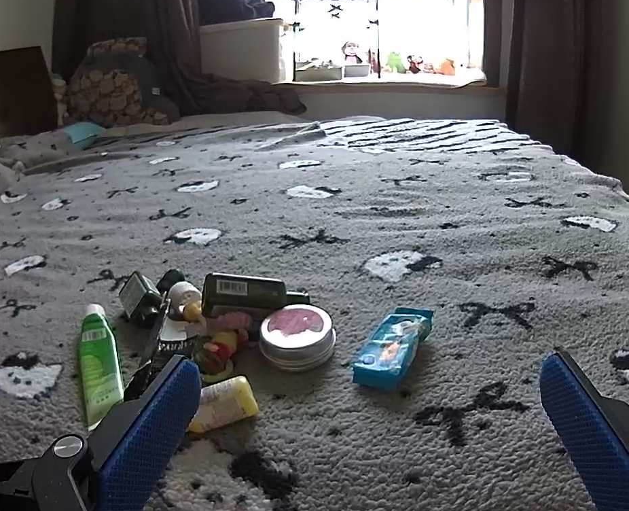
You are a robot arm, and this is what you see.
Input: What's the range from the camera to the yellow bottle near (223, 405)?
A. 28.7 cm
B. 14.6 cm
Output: A.
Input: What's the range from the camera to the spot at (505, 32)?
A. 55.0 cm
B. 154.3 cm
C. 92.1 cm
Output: B.
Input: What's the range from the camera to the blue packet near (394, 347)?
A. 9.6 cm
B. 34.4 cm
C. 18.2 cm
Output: B.
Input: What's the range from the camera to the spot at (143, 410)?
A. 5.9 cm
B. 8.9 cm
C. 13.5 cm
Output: B.
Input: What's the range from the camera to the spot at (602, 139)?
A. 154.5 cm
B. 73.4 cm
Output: A.
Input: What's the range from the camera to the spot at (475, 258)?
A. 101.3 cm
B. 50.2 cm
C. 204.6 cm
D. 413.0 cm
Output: B.
